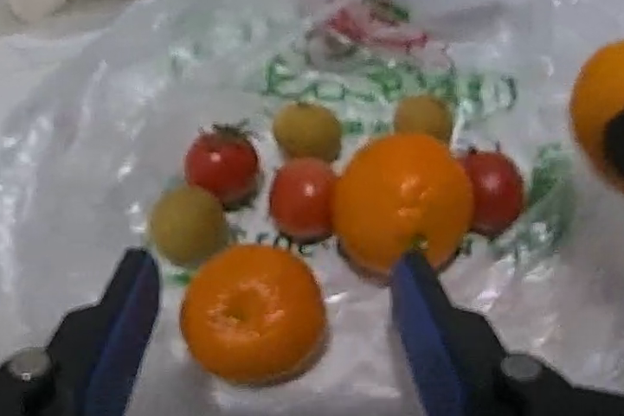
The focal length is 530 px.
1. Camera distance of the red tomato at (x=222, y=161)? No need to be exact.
19 centimetres
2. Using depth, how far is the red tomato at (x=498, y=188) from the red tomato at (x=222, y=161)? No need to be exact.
10 centimetres
